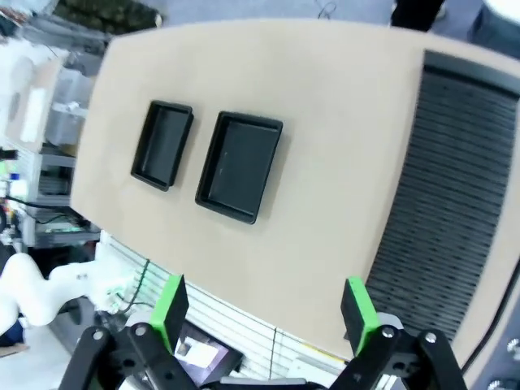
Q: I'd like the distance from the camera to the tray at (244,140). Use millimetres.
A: 549 millimetres
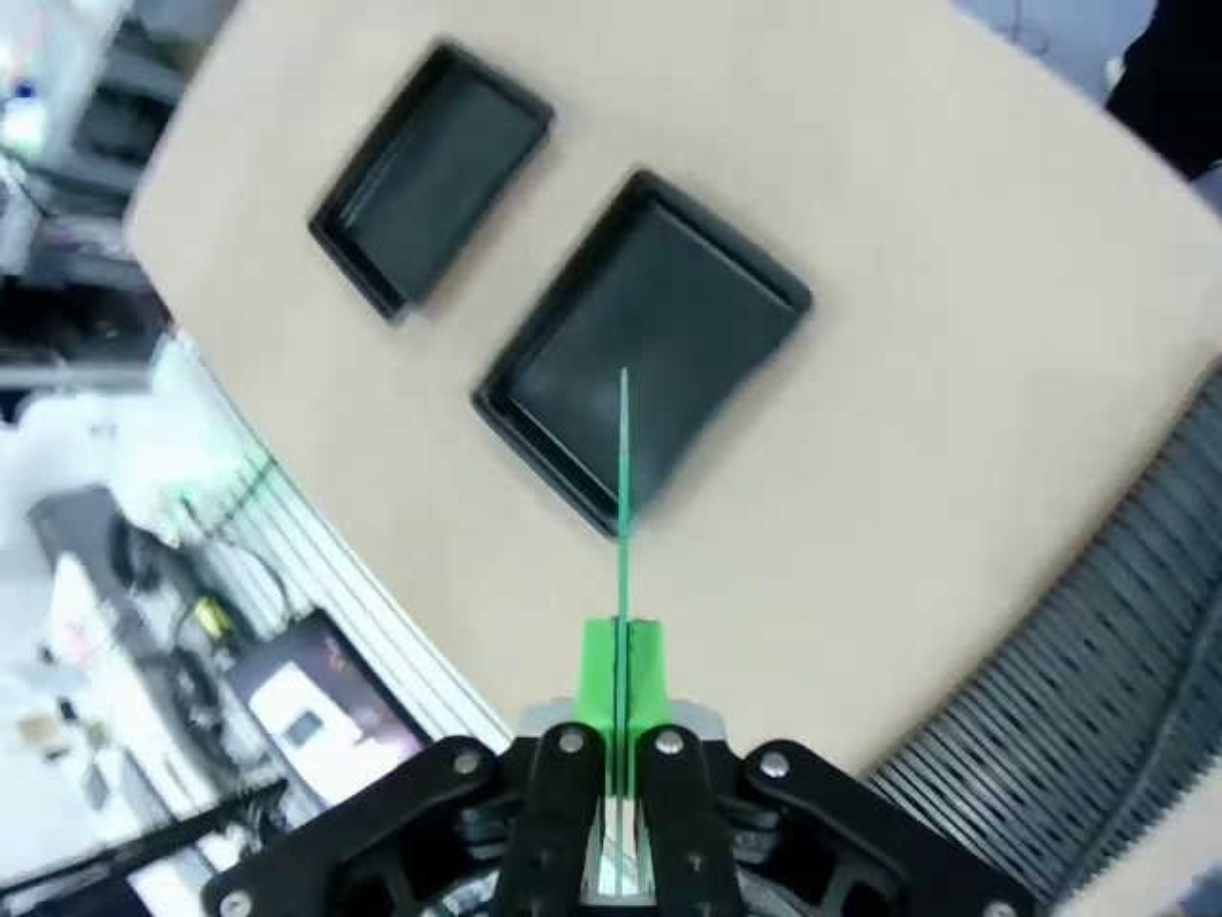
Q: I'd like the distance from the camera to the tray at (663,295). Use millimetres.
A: 420 millimetres
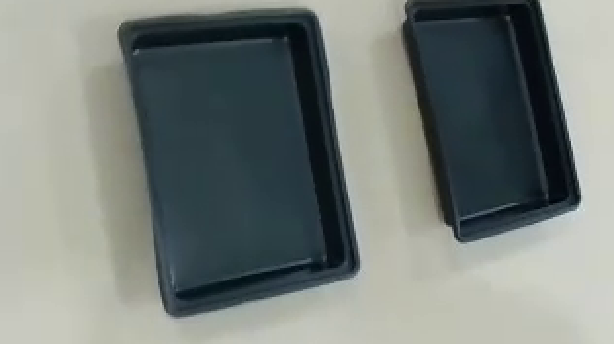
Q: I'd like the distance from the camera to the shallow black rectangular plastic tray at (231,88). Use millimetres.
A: 472 millimetres
